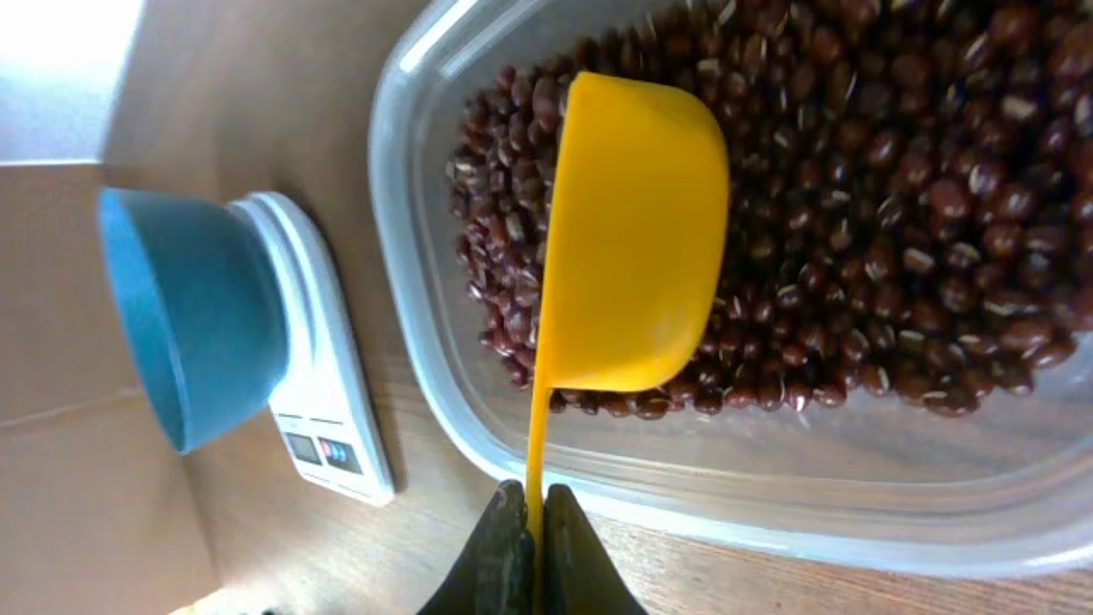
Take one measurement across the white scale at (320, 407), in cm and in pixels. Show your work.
Actual size: about 21.6 cm
Edge pixels: (262, 194), (344, 494)
Apparent size = sqrt((344 - 262)^2 + (494 - 194)^2) = 311 px
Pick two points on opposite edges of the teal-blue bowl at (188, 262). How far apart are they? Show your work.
Actual size: about 14.2 cm
Edge pixels: (168, 196), (235, 427)
Apparent size = sqrt((235 - 168)^2 + (427 - 196)^2) = 241 px
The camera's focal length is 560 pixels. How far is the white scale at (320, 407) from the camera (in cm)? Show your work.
Depth = focal length * actual size / apparent size = 560 * 21.6 / 311 = 38.9 cm
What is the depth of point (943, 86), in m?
0.100
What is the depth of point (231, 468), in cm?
72.9
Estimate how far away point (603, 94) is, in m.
0.098
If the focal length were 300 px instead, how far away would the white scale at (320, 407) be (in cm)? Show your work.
Depth = focal length * actual size / apparent size = 300 * 21.6 / 311 = 20.8 cm
